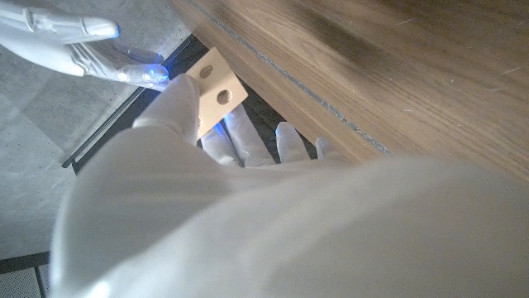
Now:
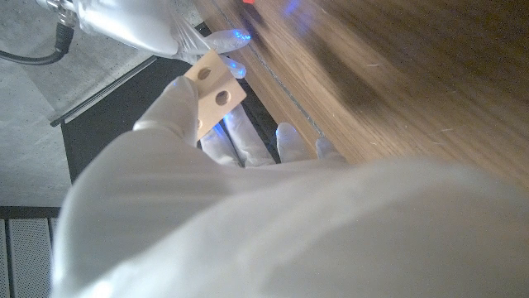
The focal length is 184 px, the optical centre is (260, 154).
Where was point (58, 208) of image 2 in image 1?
hidden
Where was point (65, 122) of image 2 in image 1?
[75, 161]
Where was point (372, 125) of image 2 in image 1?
[405, 90]
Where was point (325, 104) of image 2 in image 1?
[342, 82]
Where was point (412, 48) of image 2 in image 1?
out of view
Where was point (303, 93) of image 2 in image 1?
[315, 78]
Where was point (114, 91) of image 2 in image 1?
[117, 121]
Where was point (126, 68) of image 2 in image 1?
[124, 96]
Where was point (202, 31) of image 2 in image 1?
[191, 45]
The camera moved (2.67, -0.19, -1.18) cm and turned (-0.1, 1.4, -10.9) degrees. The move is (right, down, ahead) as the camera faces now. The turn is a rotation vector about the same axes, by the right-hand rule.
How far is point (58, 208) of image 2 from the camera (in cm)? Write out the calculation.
In image 1: hidden, so can't triangulate
Estimated depth ≈ 133.5 cm
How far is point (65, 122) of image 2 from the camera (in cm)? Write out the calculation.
In image 1: (75, 161)
Lens distortion: small
Corrected for the turn = (75, 161) rotated by (0.1, -1.4, 10.9) degrees = (68, 124)
Parallax in x = 68 - 65 = 3 px, too small to triangulate
Estimated depth ≈ 89.6 cm
